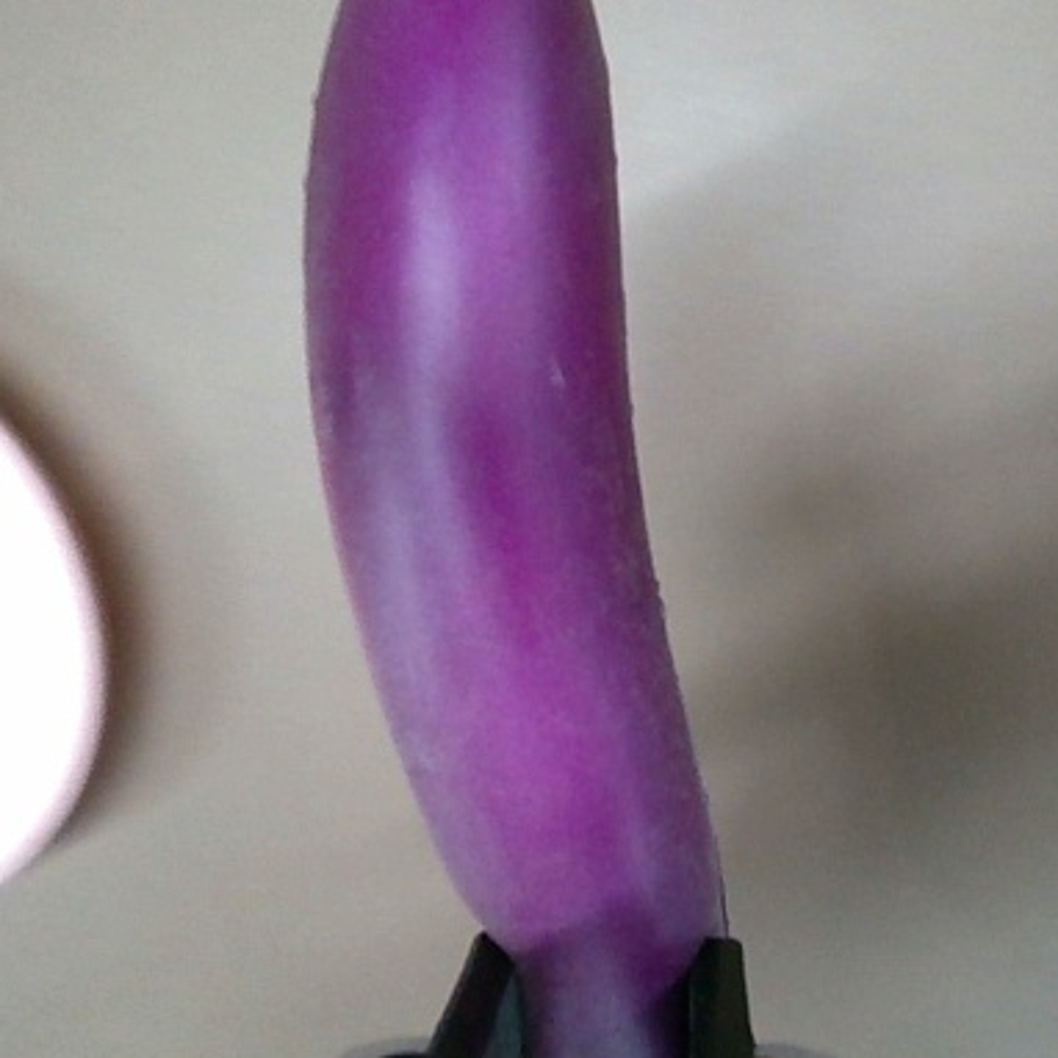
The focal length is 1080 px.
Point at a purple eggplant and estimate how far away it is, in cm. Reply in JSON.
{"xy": [463, 234], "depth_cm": 10.2}
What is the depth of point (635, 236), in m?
0.291
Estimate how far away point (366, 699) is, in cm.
33.1
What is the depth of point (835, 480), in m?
0.304
